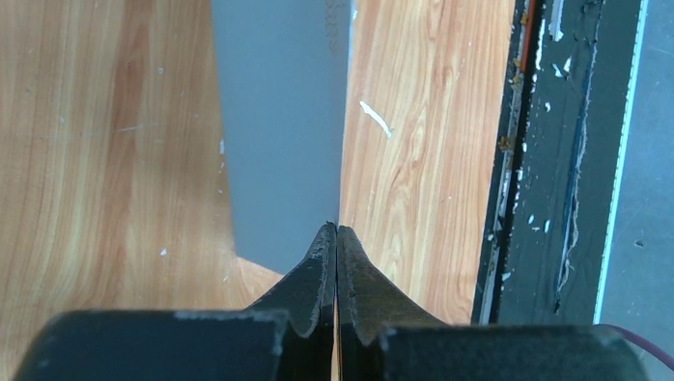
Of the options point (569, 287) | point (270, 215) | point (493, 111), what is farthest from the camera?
point (569, 287)

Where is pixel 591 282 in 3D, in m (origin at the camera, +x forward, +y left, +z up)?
(0.385, -0.237, -0.086)

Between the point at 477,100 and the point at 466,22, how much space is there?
0.196 ft

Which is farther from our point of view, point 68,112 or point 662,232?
point 662,232

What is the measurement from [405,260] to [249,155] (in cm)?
14.8

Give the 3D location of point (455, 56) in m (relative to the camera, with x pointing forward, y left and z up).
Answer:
(0.313, -0.089, 0.101)

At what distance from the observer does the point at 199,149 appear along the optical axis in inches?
9.71

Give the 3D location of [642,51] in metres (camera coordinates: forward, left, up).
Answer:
(0.394, -0.295, 0.134)

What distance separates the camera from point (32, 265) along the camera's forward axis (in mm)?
219

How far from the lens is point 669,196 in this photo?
1.398 feet

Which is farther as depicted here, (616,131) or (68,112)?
(616,131)

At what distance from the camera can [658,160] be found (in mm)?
415

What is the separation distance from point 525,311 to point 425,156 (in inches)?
6.71

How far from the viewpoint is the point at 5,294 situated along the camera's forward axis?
21.5cm

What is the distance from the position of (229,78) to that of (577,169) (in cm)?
31.0

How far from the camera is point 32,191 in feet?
0.709

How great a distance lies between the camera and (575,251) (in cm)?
37.4

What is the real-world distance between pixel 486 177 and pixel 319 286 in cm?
27.3

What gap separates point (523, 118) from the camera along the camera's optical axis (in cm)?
34.9

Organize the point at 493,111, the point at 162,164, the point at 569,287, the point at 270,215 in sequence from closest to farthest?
1. the point at 270,215
2. the point at 162,164
3. the point at 493,111
4. the point at 569,287

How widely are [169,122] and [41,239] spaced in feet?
0.298

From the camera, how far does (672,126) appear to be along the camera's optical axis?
1.378ft
